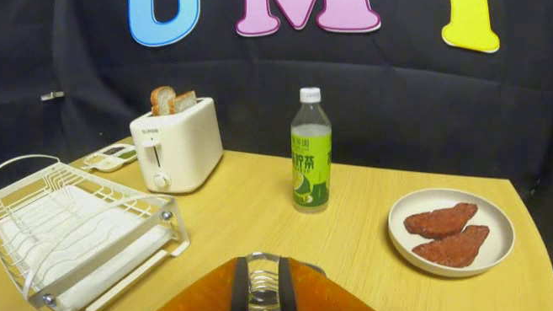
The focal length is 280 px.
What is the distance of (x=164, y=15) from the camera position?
0.639m

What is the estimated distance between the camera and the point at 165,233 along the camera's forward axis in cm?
35.6

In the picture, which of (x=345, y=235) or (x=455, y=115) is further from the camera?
(x=455, y=115)

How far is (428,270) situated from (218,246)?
278mm

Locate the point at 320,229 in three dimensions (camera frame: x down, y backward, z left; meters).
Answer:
(0.123, -0.384, -0.064)

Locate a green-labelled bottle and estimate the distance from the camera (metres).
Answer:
(311, 151), 0.380 metres

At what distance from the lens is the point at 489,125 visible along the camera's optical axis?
522mm

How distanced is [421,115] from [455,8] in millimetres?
313

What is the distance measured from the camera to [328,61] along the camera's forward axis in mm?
579

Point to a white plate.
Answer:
[496,243]

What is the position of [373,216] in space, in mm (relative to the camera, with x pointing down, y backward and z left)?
(108, -400, -150)

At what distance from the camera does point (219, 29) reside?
618mm

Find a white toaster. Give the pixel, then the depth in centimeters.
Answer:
(176, 148), 45.5 centimeters

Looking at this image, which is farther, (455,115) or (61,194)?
(455,115)

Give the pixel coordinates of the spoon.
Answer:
(264, 297)

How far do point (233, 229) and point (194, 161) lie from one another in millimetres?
170

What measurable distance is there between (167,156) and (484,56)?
0.726 meters

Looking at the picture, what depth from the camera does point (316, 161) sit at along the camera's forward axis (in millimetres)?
386

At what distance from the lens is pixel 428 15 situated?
0.466 meters

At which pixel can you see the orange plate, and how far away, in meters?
(191, 306), 0.088 meters

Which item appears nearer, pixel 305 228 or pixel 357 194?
pixel 305 228

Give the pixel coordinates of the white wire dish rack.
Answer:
[77,235]

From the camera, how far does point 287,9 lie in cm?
55.0
